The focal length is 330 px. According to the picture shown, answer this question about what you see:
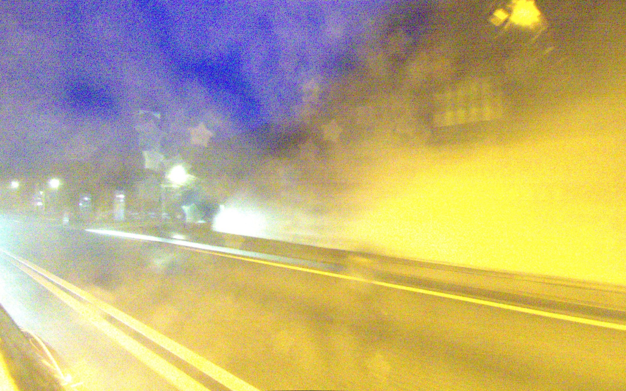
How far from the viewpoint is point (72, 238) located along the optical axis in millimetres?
12528

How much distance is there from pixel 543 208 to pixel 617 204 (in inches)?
35.5

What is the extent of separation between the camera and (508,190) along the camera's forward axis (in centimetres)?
576

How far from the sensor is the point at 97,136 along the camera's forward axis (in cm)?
336

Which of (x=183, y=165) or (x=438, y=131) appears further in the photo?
(x=183, y=165)

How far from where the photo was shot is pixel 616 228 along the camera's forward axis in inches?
188

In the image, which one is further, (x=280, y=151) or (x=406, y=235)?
(x=280, y=151)

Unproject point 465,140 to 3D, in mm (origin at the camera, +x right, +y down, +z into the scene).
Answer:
(3036, -1012, 6261)

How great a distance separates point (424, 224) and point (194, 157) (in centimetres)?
4962

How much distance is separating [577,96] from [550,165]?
3.51 feet

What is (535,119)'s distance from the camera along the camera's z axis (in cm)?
546

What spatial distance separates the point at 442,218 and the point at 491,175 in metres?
1.20

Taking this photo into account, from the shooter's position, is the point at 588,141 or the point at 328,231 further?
the point at 328,231

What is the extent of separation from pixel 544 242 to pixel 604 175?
1285mm

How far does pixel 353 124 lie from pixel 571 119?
4.27m

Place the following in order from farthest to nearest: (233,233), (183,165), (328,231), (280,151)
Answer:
1. (183,165)
2. (233,233)
3. (280,151)
4. (328,231)

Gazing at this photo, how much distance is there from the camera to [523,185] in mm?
5597

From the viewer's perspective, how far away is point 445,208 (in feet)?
21.4

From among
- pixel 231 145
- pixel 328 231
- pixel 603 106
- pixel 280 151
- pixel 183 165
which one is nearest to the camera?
pixel 603 106

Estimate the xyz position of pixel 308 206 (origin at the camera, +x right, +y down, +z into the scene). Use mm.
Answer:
(18, 329, 9364)

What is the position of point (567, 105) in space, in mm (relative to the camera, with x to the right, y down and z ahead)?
(4152, -1379, 5204)

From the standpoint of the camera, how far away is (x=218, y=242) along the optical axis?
12.9 m

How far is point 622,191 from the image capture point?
4785mm
